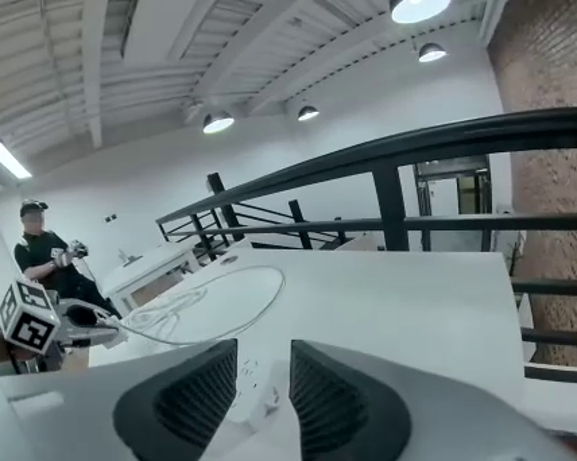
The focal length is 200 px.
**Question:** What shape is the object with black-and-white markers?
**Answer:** A cube

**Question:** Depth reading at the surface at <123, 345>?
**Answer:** 33.1 cm.

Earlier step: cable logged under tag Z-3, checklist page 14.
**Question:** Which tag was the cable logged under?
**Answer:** Z-3

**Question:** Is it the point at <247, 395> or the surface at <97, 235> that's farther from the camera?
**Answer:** The surface at <97, 235>.

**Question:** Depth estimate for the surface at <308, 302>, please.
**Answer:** 34.1 cm.

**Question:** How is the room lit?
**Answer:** It is brightly lit by lamps hanging from the ceiling.

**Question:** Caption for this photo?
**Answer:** A wide view past a gripper's black fingers shows a white table, a cable, black railings and a person in a cap.

